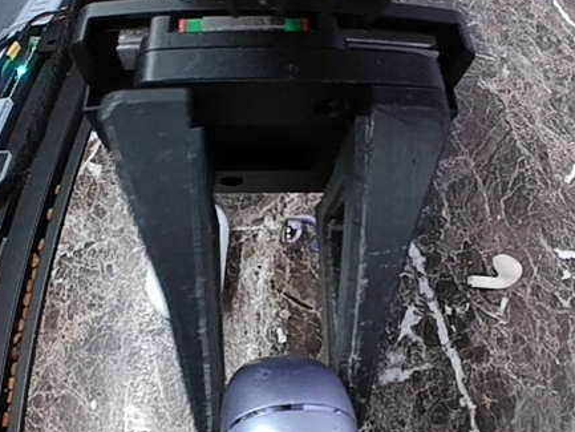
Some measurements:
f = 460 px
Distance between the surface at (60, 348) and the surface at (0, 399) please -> 50 mm
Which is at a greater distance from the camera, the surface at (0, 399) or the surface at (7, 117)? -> the surface at (7, 117)
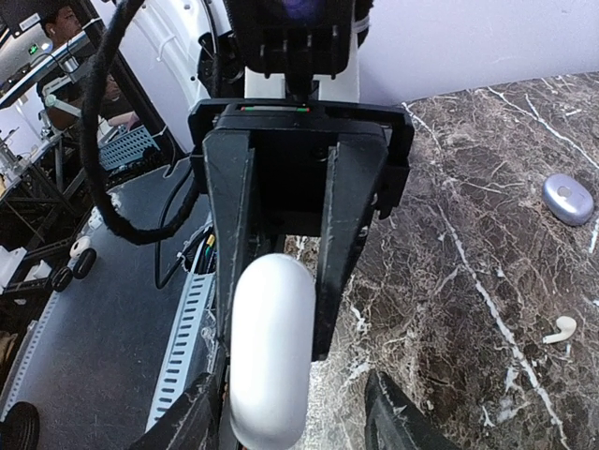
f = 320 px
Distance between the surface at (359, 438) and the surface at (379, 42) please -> 559 mm
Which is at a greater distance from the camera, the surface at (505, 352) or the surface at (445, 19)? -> the surface at (445, 19)
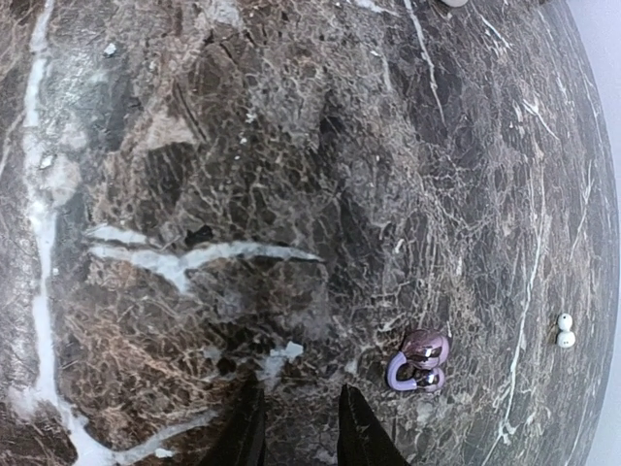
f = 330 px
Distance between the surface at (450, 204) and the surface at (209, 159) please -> 108 mm
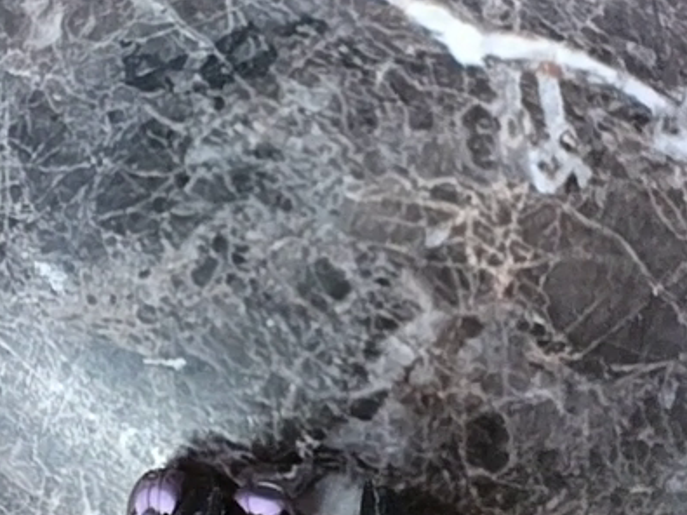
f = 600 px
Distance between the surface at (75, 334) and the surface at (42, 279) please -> 13 mm
